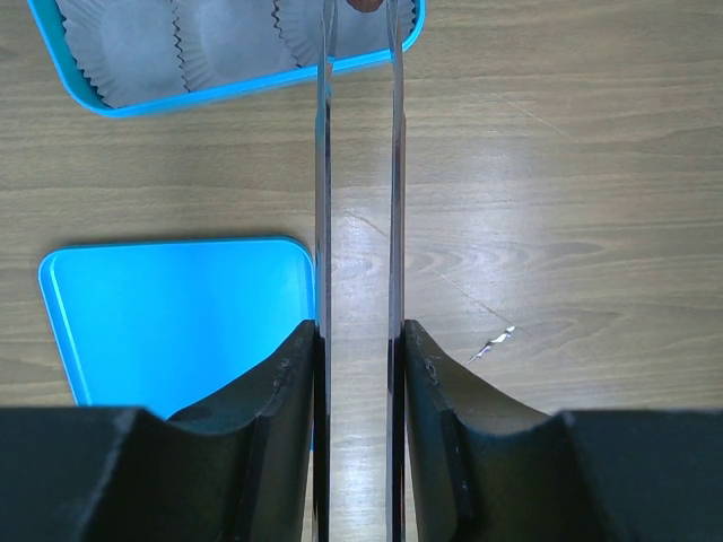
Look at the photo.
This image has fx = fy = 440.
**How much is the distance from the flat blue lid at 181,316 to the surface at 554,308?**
Straight line: 0.288 m.

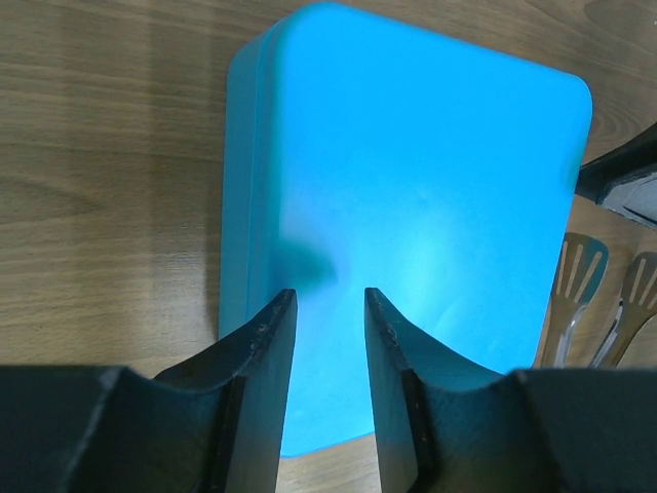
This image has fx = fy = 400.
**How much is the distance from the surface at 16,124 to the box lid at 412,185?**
Straight line: 0.161 m.

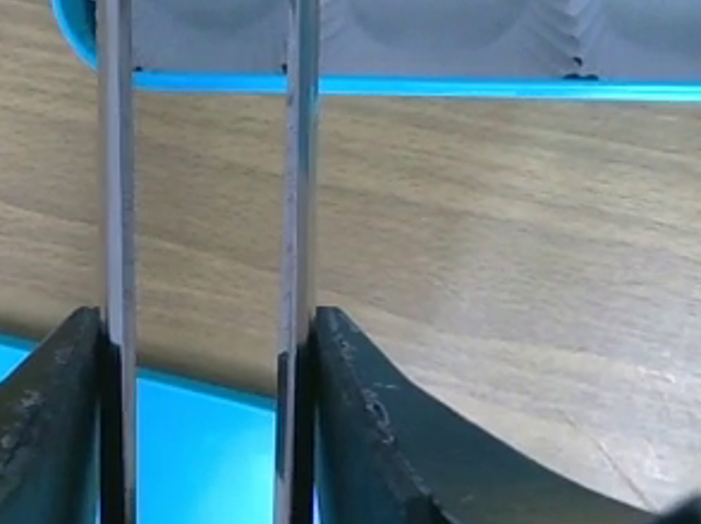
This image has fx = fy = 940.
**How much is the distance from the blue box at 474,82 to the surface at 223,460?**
Straight line: 0.136 m.

